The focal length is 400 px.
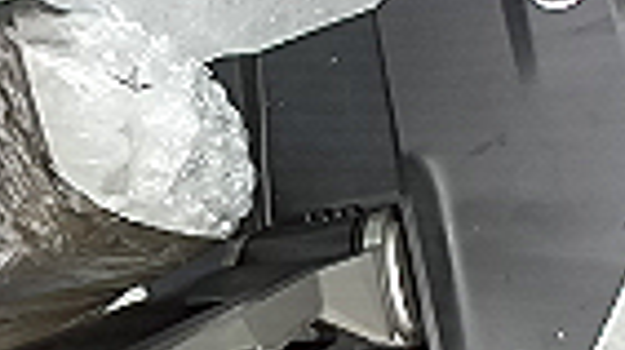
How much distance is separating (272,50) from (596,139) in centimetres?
44.2

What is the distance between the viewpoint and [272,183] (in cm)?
55.1

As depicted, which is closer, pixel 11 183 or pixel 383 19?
pixel 11 183

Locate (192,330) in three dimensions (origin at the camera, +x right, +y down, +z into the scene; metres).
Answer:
(-0.054, 0.071, 0.185)

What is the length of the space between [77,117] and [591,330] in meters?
0.489

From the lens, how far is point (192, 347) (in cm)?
18.1

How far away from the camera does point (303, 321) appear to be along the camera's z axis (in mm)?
251

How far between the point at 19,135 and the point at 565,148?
0.482 m

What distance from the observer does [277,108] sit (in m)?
0.602

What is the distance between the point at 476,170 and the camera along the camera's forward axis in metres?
0.446

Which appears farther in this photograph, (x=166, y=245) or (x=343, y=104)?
(x=343, y=104)

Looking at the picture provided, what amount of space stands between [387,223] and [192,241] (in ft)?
0.611

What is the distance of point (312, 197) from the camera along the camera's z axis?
0.536 metres

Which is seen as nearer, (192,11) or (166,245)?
(166,245)

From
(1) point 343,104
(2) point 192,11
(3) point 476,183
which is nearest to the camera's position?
(3) point 476,183

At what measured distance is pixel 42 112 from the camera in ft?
0.977

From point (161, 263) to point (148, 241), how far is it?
34 millimetres

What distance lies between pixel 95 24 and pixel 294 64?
1.005 ft

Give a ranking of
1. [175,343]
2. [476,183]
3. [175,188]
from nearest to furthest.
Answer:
[175,343] → [175,188] → [476,183]

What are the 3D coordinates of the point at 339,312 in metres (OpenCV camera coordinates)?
(0.020, 0.105, 0.301)

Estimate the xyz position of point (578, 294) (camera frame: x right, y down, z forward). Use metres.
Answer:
(0.269, 0.121, 0.386)

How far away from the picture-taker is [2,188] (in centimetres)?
28.1

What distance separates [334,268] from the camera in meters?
0.297
